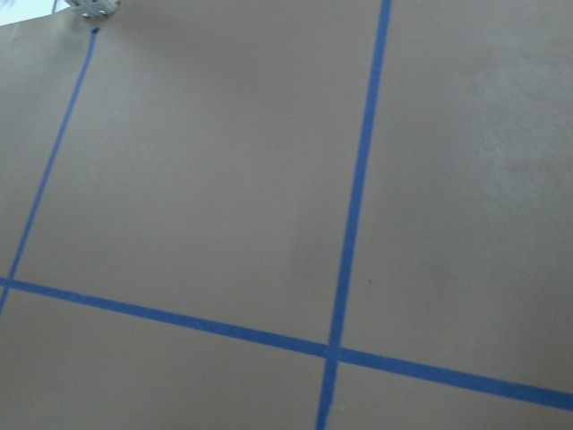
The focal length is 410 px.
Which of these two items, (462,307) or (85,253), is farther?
(85,253)

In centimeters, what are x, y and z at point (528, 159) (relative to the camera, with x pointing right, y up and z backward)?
(17.8, 4.0, -30.6)

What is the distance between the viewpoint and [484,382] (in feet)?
0.89

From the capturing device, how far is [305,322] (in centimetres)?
32.9

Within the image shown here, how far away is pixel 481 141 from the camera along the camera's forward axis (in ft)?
1.06

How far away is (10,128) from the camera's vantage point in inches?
22.76

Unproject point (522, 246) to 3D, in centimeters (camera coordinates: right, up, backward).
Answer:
(16.4, -2.3, -28.8)

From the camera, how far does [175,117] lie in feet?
1.51

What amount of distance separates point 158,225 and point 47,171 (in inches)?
8.01

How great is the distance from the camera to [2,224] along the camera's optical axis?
1.690 feet

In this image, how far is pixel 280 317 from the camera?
1.109 ft

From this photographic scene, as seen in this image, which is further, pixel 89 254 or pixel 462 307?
pixel 89 254

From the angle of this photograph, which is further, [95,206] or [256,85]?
[95,206]

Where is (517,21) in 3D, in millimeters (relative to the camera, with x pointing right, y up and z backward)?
(192, 161, -345)

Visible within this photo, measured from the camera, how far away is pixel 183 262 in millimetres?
392

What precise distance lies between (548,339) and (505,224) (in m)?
0.08

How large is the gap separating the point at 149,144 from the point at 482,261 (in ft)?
1.17

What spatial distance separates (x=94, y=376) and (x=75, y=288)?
9.6cm

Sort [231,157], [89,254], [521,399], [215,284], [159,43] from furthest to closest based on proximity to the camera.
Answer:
[159,43]
[89,254]
[231,157]
[215,284]
[521,399]

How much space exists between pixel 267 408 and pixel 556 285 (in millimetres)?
224

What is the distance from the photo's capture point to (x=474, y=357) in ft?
0.91

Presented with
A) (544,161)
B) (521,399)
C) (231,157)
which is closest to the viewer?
(521,399)

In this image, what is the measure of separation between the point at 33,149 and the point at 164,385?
1.226ft
